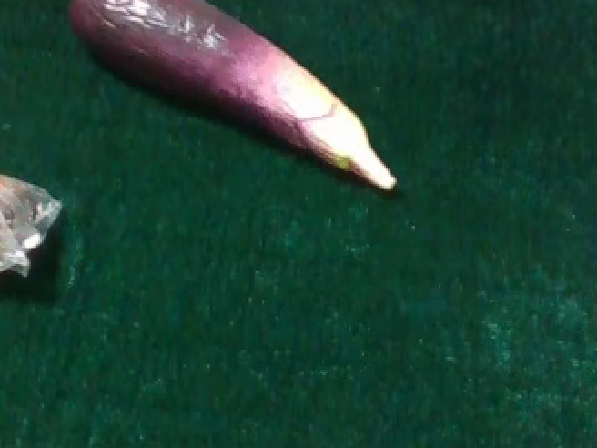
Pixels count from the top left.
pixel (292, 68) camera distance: 51.0 centimeters
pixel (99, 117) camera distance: 51.1 centimeters
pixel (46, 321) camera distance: 43.9 centimeters
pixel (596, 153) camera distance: 53.3 centimeters
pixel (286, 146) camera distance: 51.2 centimeters
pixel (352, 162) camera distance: 49.7 centimeters
